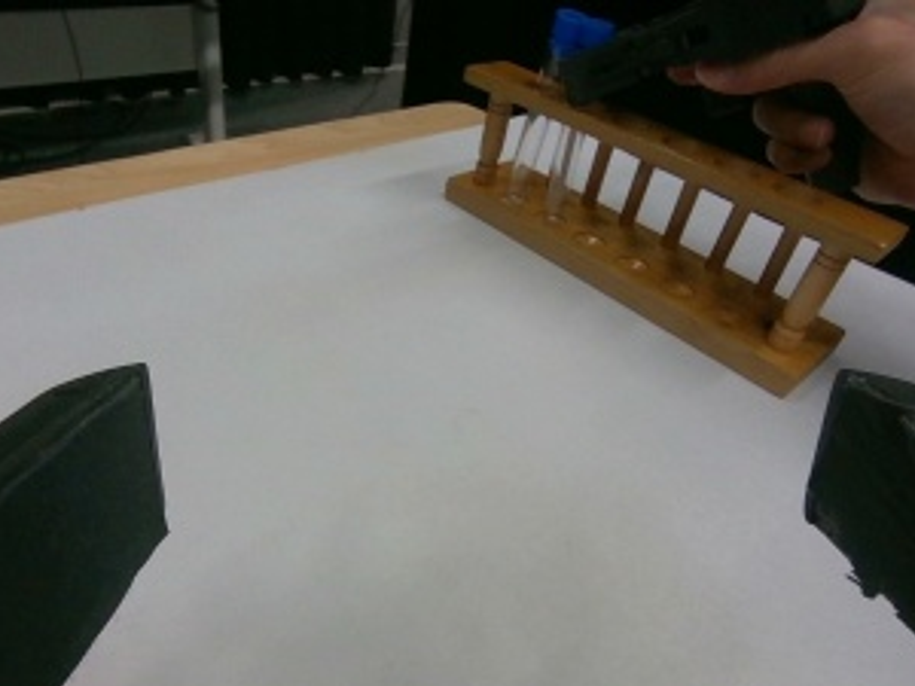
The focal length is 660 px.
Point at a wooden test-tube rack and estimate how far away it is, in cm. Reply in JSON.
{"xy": [764, 330], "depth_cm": 33.9}
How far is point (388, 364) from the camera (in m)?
0.30
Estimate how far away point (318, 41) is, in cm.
233.6
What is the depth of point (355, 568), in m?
0.22
